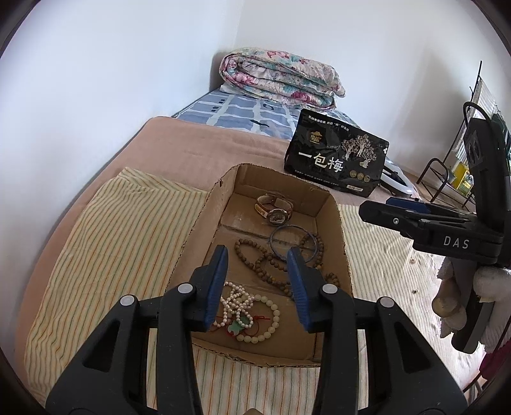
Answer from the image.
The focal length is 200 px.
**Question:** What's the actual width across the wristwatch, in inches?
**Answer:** 2.4

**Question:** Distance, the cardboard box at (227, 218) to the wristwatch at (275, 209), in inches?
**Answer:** 3.0

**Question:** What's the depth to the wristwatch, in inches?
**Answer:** 12.2

